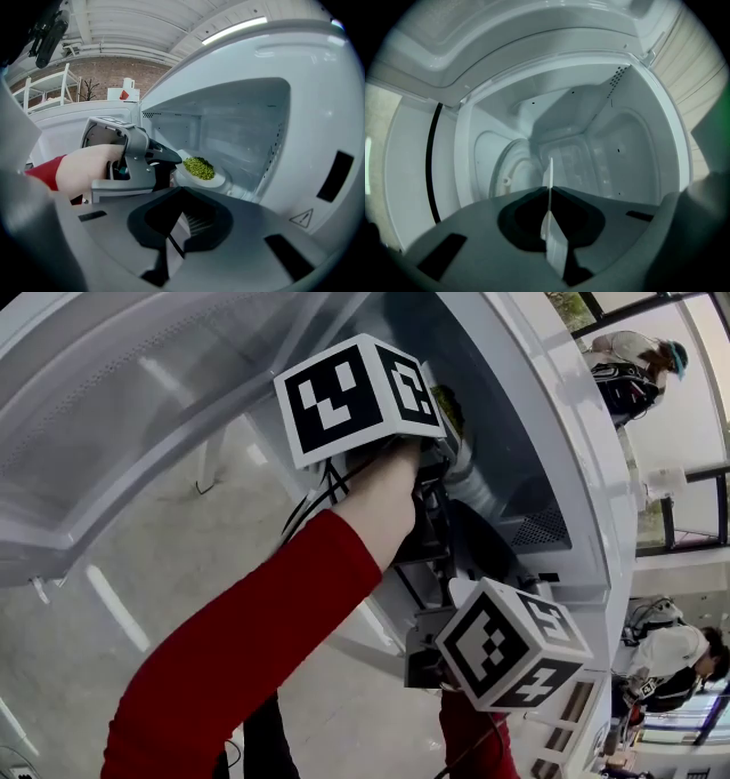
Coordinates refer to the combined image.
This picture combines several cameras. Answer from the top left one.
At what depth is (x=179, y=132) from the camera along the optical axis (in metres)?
0.334

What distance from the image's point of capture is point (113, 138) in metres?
0.106

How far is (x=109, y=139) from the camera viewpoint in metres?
0.105

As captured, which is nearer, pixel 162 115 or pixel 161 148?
pixel 161 148

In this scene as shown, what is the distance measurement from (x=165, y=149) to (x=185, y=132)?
19.9 centimetres

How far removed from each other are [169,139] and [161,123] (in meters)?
0.070

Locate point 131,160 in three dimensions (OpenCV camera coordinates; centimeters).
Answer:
(-5.8, 2.1, 8.9)

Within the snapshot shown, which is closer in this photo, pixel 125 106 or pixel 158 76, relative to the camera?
pixel 125 106

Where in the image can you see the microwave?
[245,113]

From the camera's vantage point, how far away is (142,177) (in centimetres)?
8.6

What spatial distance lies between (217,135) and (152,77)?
2027 millimetres

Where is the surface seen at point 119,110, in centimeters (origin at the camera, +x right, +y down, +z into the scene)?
(-15.8, -8.3, 18.4)

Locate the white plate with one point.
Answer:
(221, 182)

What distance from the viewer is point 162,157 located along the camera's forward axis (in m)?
0.148

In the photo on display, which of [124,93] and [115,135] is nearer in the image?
[115,135]

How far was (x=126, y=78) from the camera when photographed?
993 millimetres

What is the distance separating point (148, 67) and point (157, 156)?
7.314 ft

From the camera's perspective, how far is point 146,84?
5.058ft

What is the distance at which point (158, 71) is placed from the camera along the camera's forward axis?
5.161 feet
